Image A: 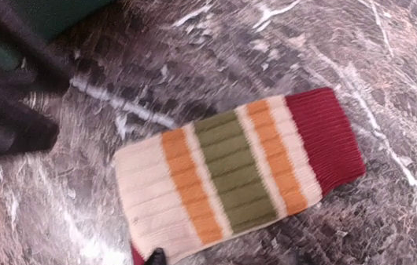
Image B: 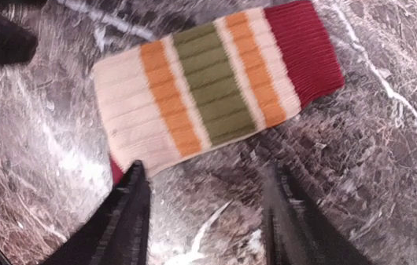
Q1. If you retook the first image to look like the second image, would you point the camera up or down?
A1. Down.

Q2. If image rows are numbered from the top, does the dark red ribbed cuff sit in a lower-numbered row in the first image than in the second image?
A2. No.

